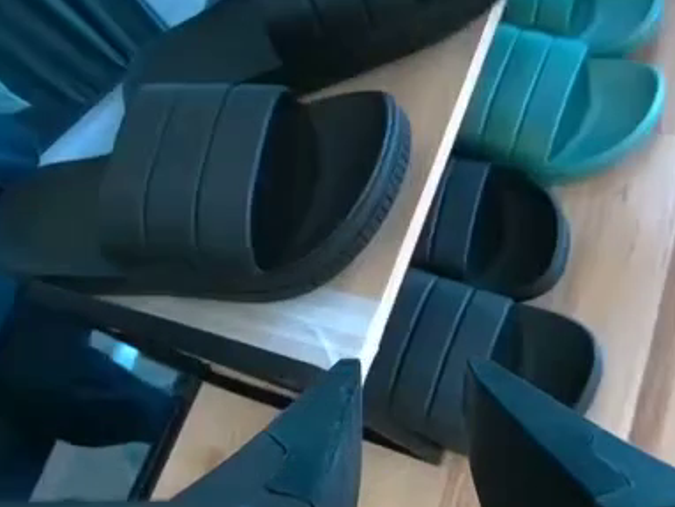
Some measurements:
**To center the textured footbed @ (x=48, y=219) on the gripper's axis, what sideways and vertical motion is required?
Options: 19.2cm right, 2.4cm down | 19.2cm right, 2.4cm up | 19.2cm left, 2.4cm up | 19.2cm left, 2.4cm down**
19.2cm left, 2.4cm down

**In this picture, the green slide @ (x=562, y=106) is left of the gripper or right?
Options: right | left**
right

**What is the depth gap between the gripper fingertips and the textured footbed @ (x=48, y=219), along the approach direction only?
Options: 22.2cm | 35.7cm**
22.2cm

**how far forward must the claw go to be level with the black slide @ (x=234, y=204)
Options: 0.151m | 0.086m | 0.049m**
0.151m

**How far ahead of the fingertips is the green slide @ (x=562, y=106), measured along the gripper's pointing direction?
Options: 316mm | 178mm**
316mm

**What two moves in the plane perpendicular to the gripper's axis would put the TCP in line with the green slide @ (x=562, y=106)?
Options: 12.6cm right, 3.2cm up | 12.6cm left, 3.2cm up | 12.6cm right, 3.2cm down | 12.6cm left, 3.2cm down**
12.6cm right, 3.2cm up

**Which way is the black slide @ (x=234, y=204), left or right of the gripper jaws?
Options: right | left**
left

